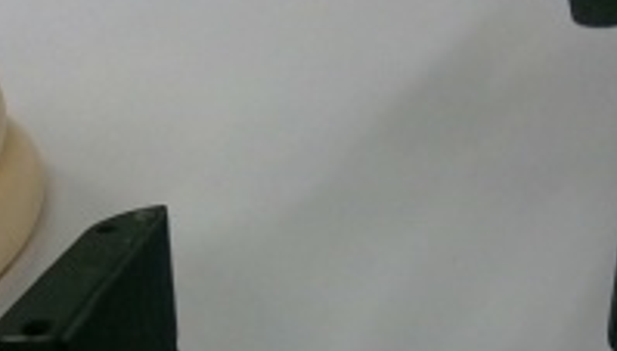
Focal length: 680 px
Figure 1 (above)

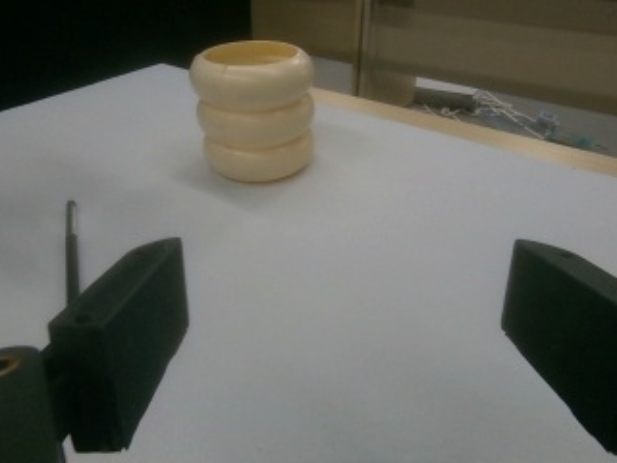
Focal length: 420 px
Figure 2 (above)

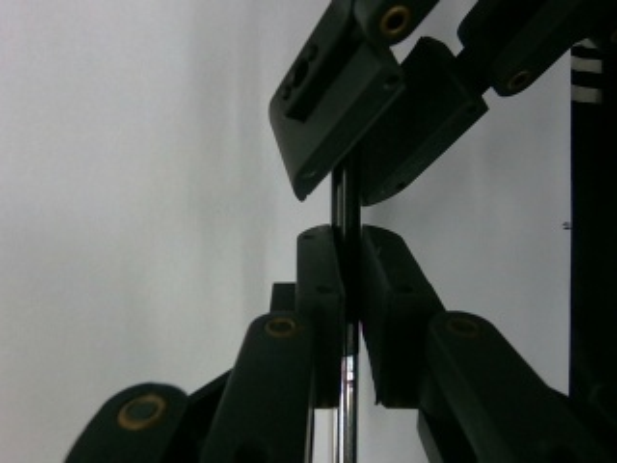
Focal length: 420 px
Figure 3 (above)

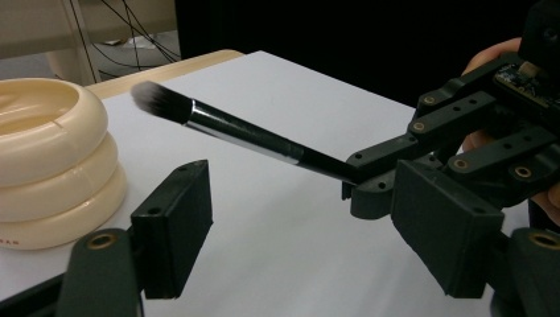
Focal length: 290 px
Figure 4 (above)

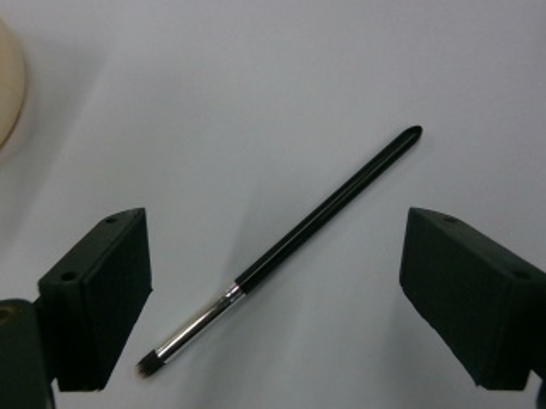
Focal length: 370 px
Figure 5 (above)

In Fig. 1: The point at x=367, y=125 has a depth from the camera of 281mm.
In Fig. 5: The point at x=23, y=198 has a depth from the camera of 160mm.
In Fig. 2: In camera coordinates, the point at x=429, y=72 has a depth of 1580mm.
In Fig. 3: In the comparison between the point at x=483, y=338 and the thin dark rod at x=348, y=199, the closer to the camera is the point at x=483, y=338.
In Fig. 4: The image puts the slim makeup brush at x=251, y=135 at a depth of 83mm.
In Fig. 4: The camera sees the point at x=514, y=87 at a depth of 141mm.
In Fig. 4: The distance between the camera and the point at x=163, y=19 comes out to 1564mm.
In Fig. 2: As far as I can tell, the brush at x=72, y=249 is 290mm from the camera.
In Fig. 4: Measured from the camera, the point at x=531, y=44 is 135mm away.
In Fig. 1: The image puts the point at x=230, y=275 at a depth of 237mm.
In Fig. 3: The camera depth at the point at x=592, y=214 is 212mm.
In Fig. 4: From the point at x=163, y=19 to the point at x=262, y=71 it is 1355mm.
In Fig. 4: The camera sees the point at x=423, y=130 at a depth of 139mm.
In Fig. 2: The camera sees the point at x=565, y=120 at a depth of 2021mm.
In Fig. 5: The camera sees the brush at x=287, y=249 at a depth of 150mm.
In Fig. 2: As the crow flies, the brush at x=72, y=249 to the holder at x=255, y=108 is 167mm.
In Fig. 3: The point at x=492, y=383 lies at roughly 52mm from the camera.
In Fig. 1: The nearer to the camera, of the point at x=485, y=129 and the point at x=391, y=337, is the point at x=391, y=337.
